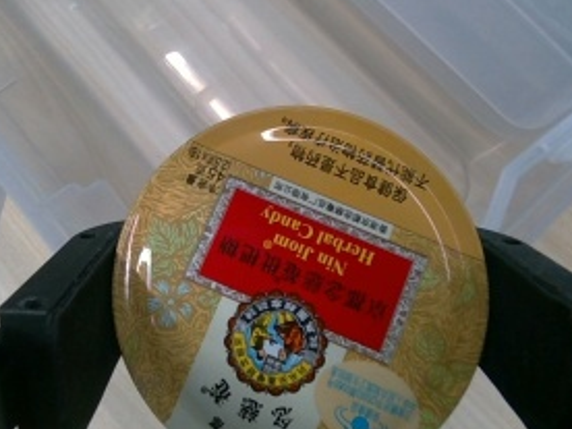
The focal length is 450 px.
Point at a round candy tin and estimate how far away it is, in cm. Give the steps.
Location: (299, 303)
Endpoints: (117, 284), (485, 284)
Apparent span = 485 - 117 = 368 px
Physical span ≈ 6.5 cm
Distance = focal length * physical span / apparent span = 450 * 6.5 / 368 = 7.9 cm
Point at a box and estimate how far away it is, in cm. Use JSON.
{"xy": [59, 71], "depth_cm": 25.3}
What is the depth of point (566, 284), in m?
0.07
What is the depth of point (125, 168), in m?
0.24
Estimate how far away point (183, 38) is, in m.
0.26
